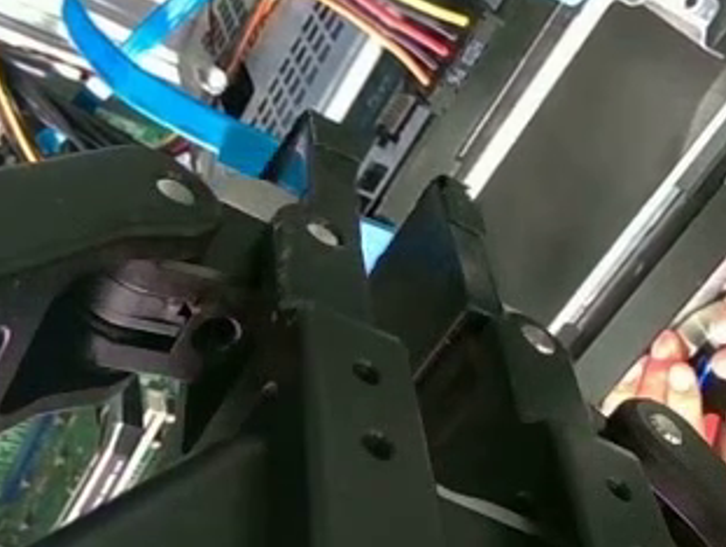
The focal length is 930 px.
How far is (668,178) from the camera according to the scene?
0.750 feet

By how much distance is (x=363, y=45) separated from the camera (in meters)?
0.211

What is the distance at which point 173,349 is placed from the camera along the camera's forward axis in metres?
0.117

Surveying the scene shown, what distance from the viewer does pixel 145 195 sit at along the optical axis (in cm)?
10.9

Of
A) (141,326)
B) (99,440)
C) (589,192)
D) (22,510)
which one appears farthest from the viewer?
(22,510)

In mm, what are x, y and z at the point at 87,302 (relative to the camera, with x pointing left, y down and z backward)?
(32, 3, -107)

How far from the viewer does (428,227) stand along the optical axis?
0.501 ft

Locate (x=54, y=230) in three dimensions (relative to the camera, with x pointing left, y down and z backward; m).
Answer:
(0.032, -0.004, -0.094)

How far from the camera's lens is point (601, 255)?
248mm

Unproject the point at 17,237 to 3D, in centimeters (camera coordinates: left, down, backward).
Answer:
(3.4, -0.4, -9.0)

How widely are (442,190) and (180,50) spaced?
0.671 ft

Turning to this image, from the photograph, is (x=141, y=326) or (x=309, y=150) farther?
(x=309, y=150)

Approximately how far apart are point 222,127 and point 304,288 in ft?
0.244

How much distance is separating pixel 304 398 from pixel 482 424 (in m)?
0.038

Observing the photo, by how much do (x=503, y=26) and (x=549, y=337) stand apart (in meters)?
0.100

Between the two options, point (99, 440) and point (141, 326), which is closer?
point (141, 326)

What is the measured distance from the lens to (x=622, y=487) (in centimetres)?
9.9

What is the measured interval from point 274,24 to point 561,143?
0.315 ft

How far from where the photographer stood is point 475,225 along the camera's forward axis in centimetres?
15.3

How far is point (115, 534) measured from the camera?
0.237 ft

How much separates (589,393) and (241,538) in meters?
0.193

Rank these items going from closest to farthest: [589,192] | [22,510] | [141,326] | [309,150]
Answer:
1. [141,326]
2. [309,150]
3. [589,192]
4. [22,510]

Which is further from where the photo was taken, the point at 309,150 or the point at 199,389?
the point at 309,150
